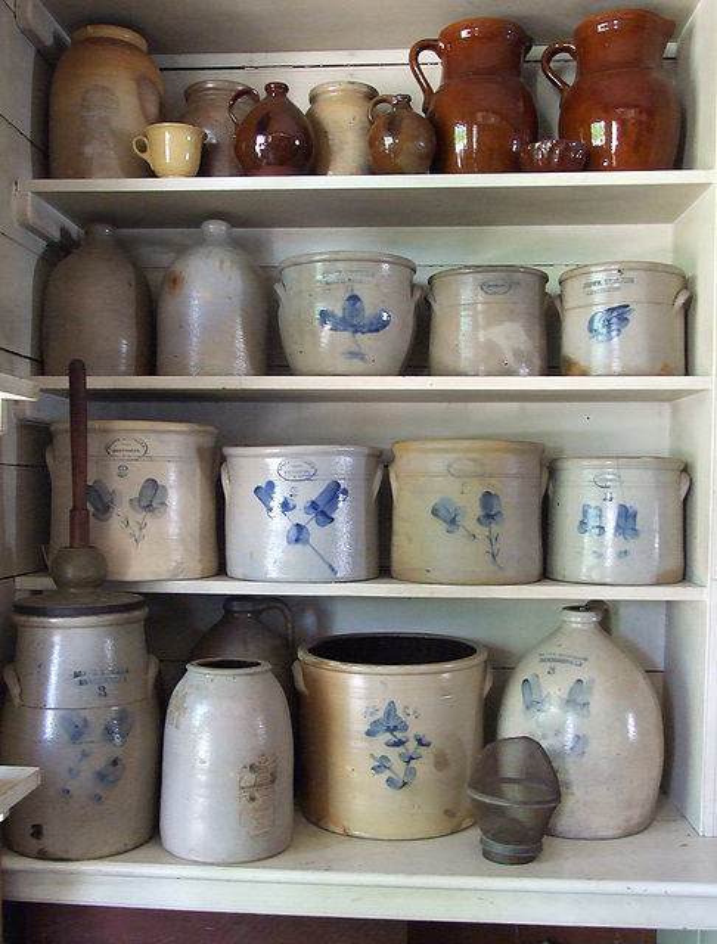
### Tell me the distance from the viewpoint to the stoneware crock seen at (390, 732). Answer in feet.
7.1

### Please determine how far apart the yellow ceramic mug seen at (171, 148) and the spot at (673, 347) are. Answer in feet.
2.8

### Checking: how far is the yellow ceramic mug seen at (171, 148) from my camera right now in feet?
7.5

### What distance is the white wooden shelf seen at (363, 201) from the camera at in feet?
7.6

### How far off is the spot at (673, 347) from whoever took this picture in feet?
7.4

### How far does the spot at (710, 295) lie from the point of view of this shot in feet?
7.3

